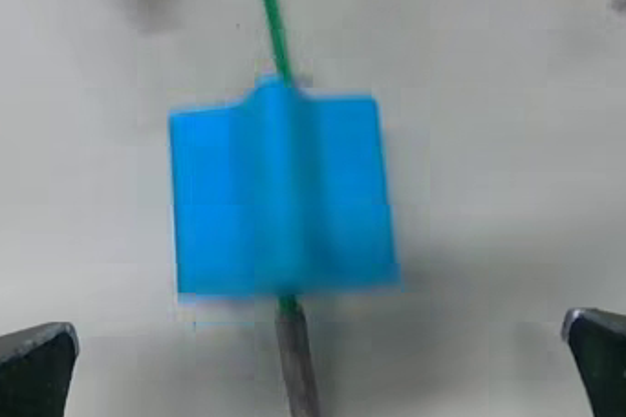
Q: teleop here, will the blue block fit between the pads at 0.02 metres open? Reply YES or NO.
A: NO
